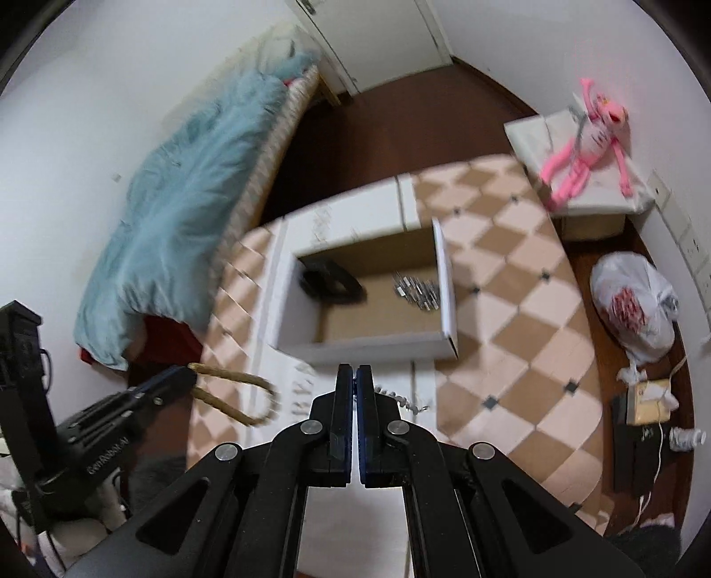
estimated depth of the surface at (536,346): 21.7 centimeters
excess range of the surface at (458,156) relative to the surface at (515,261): 72.7 centimeters
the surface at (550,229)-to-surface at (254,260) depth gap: 23.1 centimeters
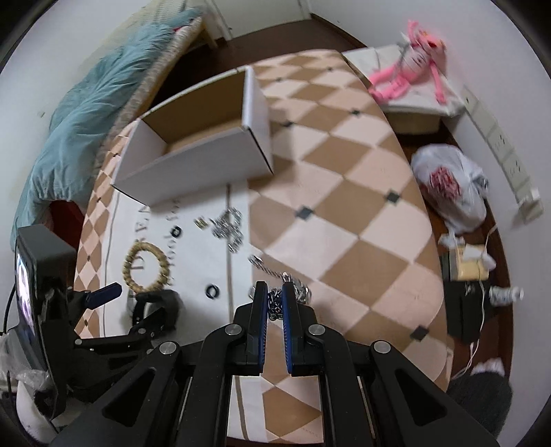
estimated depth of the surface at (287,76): 26.7 centimeters
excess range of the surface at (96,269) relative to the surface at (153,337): 10.5 centimeters
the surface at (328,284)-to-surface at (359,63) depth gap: 41.2 centimeters
